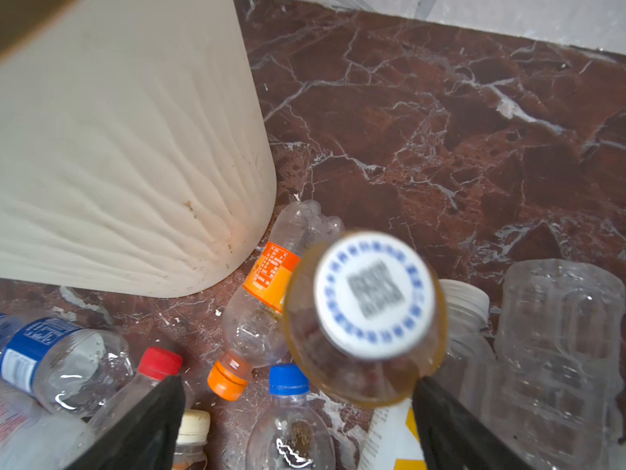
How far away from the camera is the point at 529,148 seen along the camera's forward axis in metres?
0.282

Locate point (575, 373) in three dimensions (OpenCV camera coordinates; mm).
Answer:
(155, 77, 168)

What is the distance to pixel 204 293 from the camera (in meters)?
0.261

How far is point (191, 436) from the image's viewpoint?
7.75 inches

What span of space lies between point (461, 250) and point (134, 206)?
10.26 inches

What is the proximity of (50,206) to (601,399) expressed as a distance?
0.289m

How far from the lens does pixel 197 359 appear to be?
241mm

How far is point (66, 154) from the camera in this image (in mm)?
87

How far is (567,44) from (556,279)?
0.295 metres

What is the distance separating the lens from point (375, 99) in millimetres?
320

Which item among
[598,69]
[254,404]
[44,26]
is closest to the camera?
[44,26]

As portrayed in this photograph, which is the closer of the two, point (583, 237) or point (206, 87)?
point (206, 87)

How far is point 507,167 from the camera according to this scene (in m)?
0.277

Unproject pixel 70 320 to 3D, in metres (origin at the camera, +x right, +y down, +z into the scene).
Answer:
(-0.259, 0.085, 0.263)

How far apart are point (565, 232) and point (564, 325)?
4.47 inches

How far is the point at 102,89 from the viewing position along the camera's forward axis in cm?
8.1

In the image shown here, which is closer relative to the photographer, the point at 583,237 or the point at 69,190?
the point at 69,190
